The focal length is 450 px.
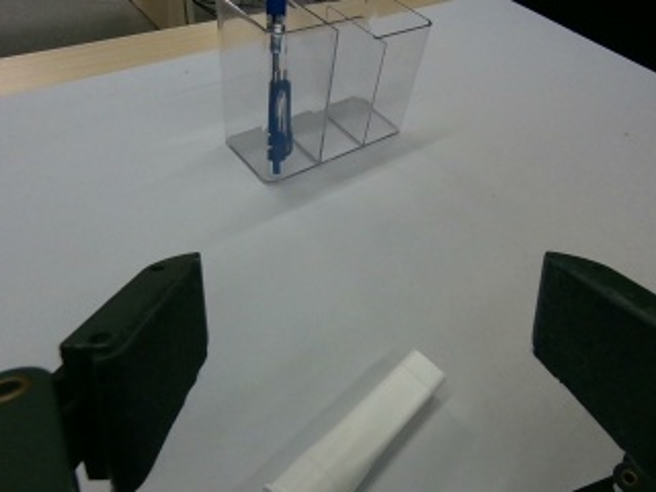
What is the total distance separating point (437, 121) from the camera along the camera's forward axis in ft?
1.222

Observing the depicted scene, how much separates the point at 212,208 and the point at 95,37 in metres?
1.857

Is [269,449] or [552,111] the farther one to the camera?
[552,111]

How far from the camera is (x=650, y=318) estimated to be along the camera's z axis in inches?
2.69

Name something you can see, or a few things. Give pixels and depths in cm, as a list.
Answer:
- pen (277,97): 24.9 cm
- organizer (333,87): 26.7 cm
- white tube (359,435): 17.6 cm

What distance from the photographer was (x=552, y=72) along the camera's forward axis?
46.0cm

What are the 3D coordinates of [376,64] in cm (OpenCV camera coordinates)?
(3.0, -11.3, 27.7)

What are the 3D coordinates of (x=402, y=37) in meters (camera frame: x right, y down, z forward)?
(0.047, -0.130, 0.276)

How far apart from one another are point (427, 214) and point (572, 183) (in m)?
0.132

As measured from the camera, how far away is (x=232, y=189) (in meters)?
0.289

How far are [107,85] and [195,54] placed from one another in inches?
3.32

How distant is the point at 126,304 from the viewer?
0.248 ft

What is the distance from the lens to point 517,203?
1.031 feet

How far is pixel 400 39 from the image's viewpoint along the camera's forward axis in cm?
27.6

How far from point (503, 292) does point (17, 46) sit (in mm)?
2001

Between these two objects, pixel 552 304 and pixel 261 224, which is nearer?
pixel 552 304

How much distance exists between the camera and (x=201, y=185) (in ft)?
0.946
